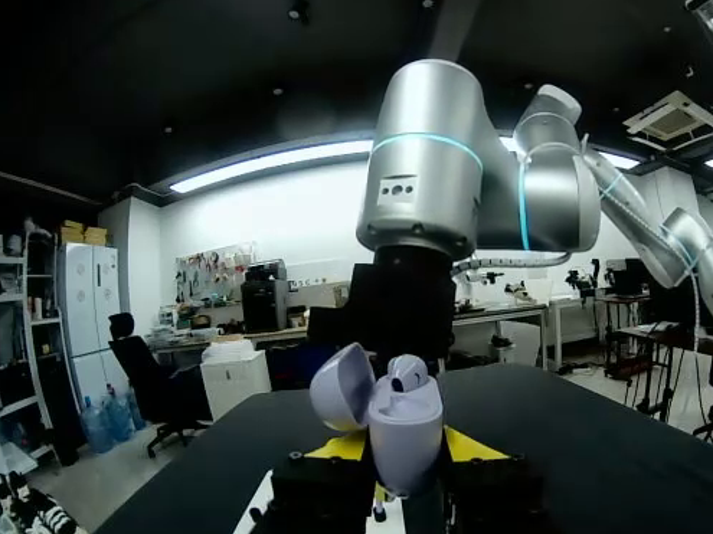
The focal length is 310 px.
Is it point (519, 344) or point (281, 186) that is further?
point (281, 186)

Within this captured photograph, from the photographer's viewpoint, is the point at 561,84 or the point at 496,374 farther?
the point at 561,84

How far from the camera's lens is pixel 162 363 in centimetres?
308.4

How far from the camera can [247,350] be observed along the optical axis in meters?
2.162

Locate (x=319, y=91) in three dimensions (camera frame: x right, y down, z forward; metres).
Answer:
(-0.472, -1.879, 2.850)

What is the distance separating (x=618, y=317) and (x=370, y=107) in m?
3.433

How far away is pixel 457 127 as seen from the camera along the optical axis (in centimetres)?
21.2

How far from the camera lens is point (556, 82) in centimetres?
244.1

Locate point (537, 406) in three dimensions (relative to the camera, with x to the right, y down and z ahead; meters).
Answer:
(0.281, 0.215, 0.378)

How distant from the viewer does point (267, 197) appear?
3390mm

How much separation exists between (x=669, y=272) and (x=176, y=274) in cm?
422.0

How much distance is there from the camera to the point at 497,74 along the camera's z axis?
101.34 inches

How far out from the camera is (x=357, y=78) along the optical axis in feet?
8.965

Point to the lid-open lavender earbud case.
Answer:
(406,421)

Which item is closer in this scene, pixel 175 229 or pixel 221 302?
pixel 221 302

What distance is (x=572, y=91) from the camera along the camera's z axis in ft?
8.109

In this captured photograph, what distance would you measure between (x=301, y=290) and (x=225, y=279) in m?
0.987

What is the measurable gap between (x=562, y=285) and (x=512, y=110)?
213.7 centimetres
